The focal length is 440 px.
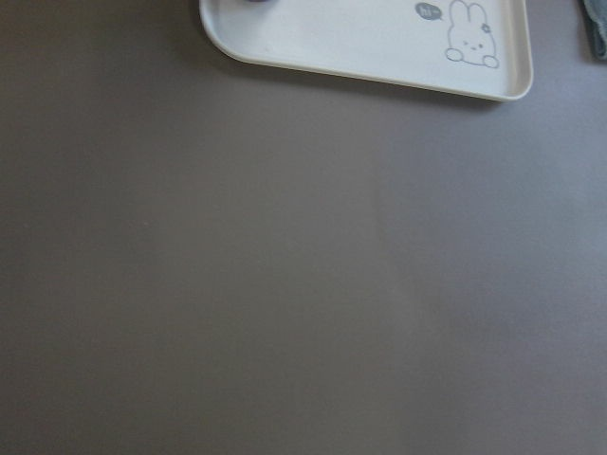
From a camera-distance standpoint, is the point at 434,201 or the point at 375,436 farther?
the point at 434,201

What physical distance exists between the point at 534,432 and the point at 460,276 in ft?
0.490

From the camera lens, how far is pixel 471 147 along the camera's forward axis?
0.393 m

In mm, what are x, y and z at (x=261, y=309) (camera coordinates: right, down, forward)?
(-30, 56, 312)

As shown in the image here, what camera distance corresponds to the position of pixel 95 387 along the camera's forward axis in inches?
10.73

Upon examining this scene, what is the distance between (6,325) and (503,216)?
38.6 centimetres

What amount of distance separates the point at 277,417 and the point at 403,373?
0.104 metres

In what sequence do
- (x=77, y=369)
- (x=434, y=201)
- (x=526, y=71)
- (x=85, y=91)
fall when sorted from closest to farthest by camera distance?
(x=77, y=369) → (x=85, y=91) → (x=434, y=201) → (x=526, y=71)

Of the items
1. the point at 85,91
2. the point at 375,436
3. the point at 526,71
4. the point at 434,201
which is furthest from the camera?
the point at 526,71

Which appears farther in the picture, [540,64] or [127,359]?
[540,64]

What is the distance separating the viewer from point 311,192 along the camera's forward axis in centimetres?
33.6

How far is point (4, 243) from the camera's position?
266mm

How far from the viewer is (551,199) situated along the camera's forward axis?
41.6cm

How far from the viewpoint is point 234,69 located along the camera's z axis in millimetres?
329

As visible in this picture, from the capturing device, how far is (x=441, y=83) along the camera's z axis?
387 mm

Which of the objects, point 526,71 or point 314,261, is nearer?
point 314,261

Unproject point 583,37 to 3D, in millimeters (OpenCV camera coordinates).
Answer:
(295, -203, 462)

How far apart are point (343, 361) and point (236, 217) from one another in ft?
0.435

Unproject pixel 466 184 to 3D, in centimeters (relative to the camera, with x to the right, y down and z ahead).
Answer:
(14.2, -4.0, 38.5)

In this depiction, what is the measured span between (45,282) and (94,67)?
14.5 cm

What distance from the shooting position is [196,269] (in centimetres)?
30.1

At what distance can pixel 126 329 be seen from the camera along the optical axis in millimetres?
282

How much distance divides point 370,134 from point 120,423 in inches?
10.79
